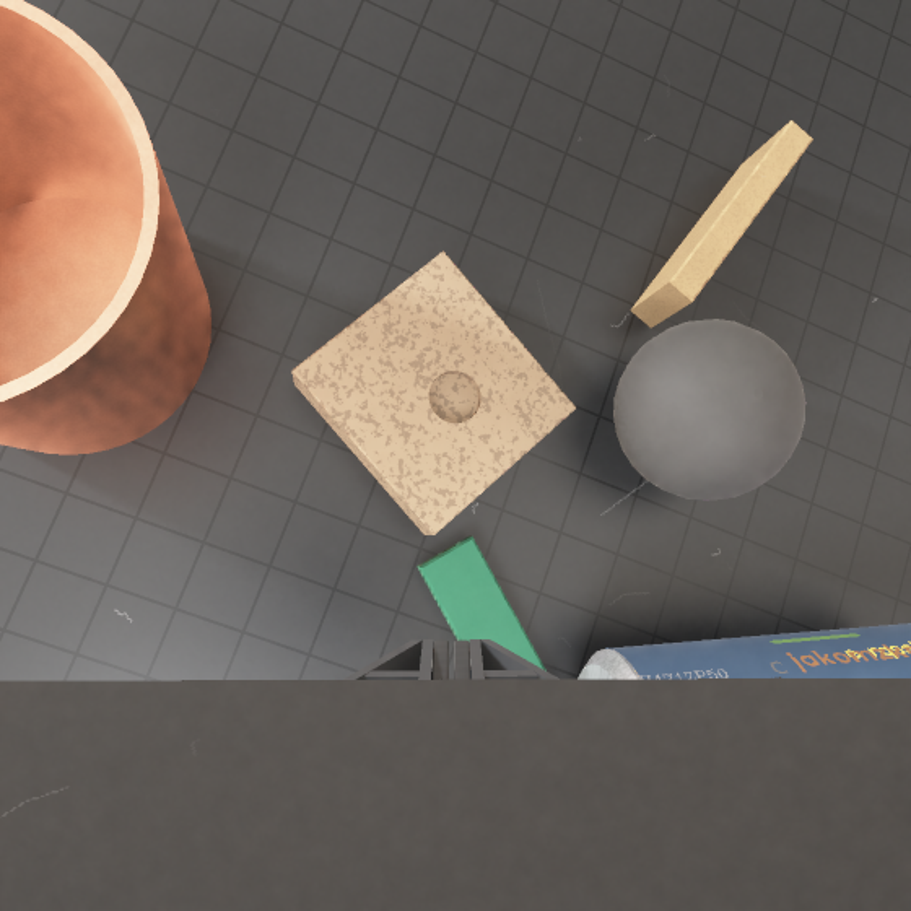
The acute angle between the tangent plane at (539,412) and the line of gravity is 90°.
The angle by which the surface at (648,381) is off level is 65°.
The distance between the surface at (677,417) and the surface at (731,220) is 76 mm.
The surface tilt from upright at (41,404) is 2°.
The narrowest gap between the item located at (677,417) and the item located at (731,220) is 7 mm.
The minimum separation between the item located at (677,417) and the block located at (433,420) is 12 mm.
